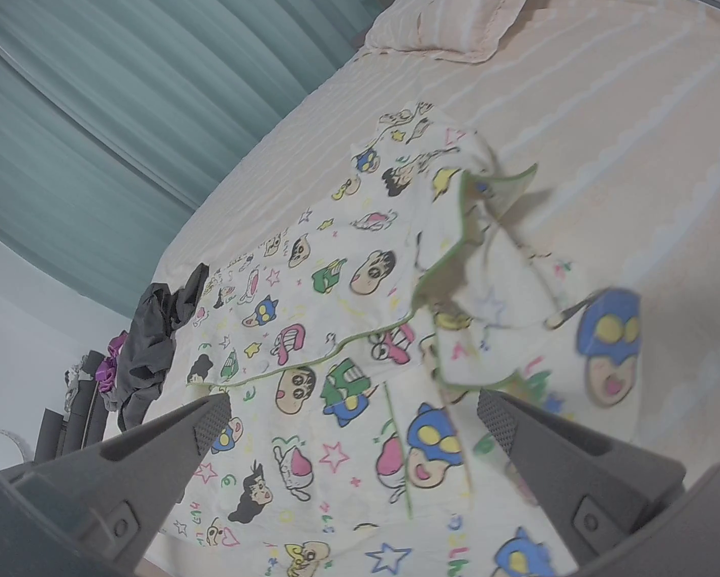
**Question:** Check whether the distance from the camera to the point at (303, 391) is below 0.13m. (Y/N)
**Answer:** N

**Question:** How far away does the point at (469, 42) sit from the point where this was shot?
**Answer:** ~0.32m

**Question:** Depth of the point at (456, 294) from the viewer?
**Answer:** ~0.17m

